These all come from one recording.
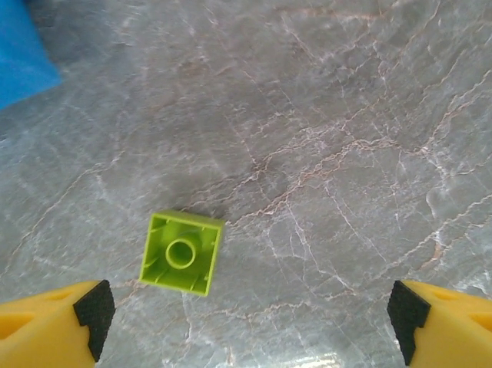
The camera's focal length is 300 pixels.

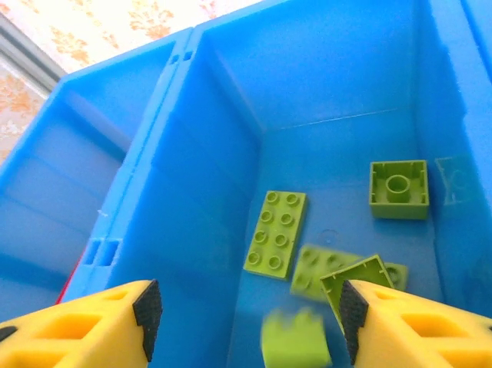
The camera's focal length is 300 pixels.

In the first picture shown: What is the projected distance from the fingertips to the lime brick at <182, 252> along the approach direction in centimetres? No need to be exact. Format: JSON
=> {"estimate_cm": 5}
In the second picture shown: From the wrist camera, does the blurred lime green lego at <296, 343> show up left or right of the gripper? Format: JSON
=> {"estimate": "right"}
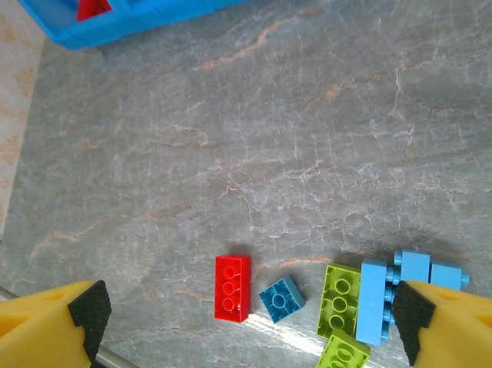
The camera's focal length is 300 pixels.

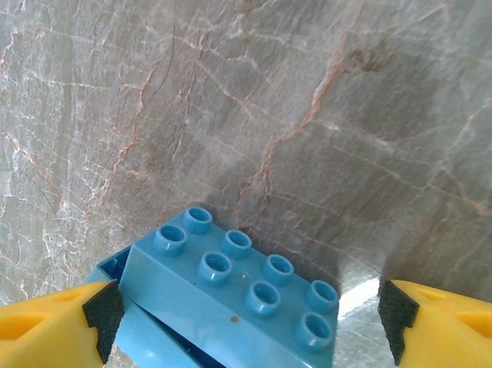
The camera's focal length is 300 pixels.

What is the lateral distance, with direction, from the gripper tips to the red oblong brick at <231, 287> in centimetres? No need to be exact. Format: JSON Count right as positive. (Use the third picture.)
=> {"right_cm": -2}
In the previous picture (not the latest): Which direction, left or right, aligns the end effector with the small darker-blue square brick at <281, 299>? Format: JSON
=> {"estimate": "right"}
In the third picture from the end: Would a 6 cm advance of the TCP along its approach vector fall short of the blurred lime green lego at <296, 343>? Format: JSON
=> {"estimate": false}
